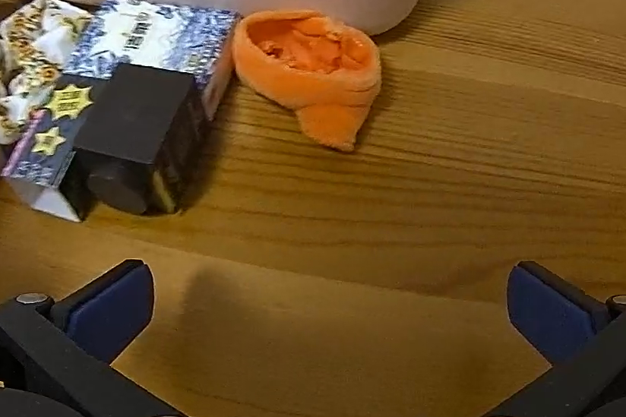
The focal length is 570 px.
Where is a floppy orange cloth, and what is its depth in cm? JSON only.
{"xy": [310, 63], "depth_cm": 21.3}
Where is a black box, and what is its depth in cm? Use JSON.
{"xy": [141, 138], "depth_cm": 17.4}
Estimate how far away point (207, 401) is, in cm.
15.4
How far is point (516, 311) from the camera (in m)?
0.123
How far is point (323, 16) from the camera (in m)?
0.221
